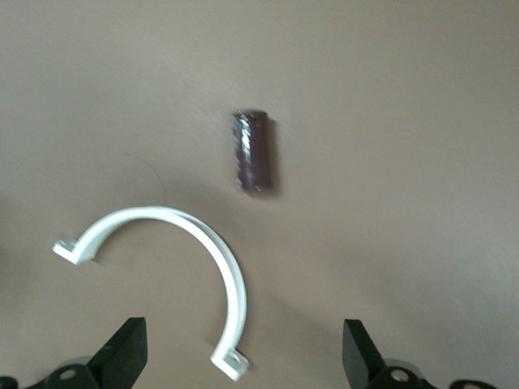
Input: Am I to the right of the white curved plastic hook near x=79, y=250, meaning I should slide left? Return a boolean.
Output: True
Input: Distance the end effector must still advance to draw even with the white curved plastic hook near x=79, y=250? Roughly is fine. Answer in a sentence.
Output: Only counting the approach direction, the white curved plastic hook near x=79, y=250 is forward of the fingertip plane by 5 in.
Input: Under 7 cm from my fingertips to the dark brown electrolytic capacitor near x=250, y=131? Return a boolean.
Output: False
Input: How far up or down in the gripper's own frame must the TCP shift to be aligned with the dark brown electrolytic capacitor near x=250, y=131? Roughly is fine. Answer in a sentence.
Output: For the arm to point straight at the dark brown electrolytic capacitor near x=250, y=131, its up/down shift in gripper coordinates is 4 in up.
